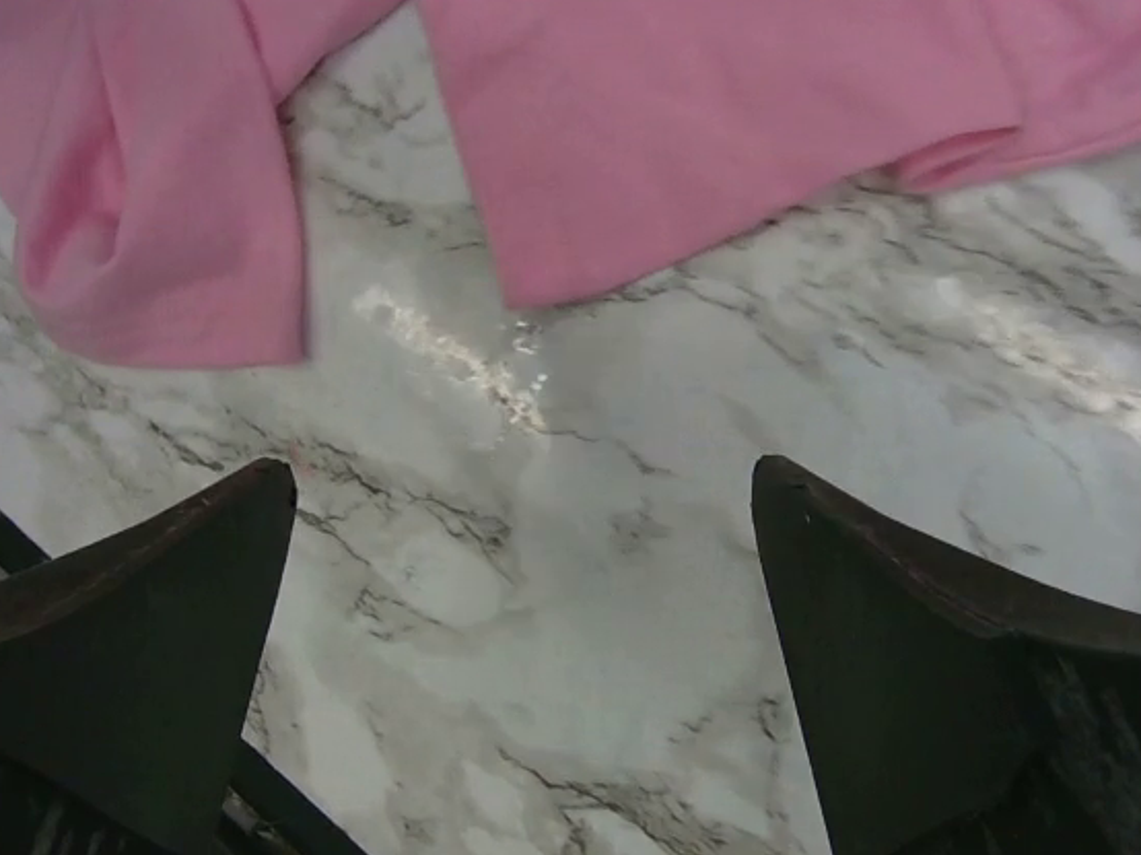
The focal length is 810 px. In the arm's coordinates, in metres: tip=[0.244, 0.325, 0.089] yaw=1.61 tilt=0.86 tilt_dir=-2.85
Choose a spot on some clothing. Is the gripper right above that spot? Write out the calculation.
Clothing: at (721, 44)
Where the gripper would land: (603, 427)
Offset right in the image ≈ 0.032 m
Offset up in the image ≈ 0.097 m
Image right, in the arm's axes = (cos(yaw), sin(yaw)) = (cos(1.61), sin(1.61)) = (-0.039, 0.999)
Image up, in the arm's axes = (-sin(yaw), cos(yaw)) = (-0.999, -0.039)
Move = offset right × image right + offset up × image up = 0.032 × (-0.039, 0.999) + 0.097 × (-0.999, -0.039) = (-0.098, 0.028) m
New position = tip + move = (0.244, 0.325) + (-0.098, 0.028) = (0.146, 0.353) m
Distance to move = √((-0.098)² + 0.028²) = 0.102 m
Lined up (within 0.02 m)? 0.102 ≥ 0.02, so no
